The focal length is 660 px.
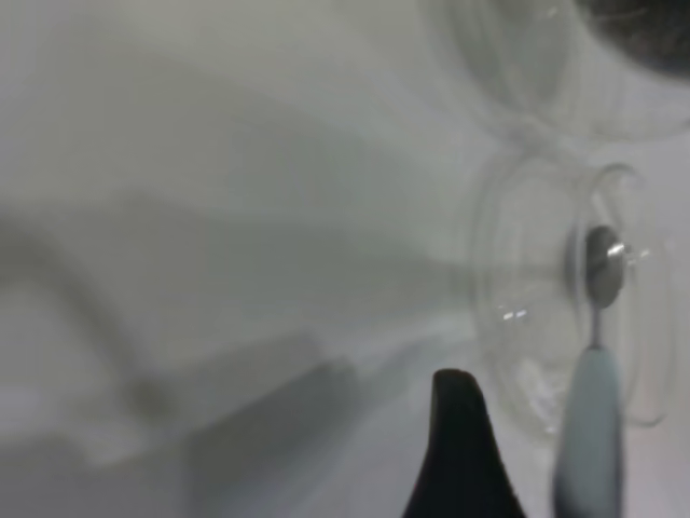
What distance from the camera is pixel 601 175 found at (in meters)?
0.239

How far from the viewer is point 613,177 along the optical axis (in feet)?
0.811

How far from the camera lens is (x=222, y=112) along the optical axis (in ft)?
0.392

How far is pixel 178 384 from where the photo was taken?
4.27 inches

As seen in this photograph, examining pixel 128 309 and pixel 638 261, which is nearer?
pixel 128 309

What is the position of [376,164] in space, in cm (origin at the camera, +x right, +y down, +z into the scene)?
(0.6, -2.3, 15.0)

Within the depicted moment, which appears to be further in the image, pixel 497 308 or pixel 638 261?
pixel 638 261

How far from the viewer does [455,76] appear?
0.176 m

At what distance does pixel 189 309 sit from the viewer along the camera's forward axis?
0.365 feet

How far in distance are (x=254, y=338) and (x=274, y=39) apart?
0.059 meters

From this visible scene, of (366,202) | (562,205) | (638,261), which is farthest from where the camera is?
(638,261)

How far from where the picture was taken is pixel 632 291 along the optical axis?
25.1 centimetres

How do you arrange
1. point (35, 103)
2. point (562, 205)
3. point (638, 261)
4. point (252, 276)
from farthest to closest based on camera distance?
point (638, 261) → point (562, 205) → point (252, 276) → point (35, 103)

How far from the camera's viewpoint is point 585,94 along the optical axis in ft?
0.772

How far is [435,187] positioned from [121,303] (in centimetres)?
8.8

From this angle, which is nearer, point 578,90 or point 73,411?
point 73,411

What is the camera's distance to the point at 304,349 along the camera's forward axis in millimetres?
129

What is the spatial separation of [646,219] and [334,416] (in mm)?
188

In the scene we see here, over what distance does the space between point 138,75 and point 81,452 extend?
59 millimetres

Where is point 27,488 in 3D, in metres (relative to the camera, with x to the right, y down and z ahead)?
(-0.044, 0.030, 0.091)

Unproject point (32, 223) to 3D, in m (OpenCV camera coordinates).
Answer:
(-0.045, -0.006, 0.094)

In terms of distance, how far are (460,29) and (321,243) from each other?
3.24 inches

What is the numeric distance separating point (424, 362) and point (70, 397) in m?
0.083
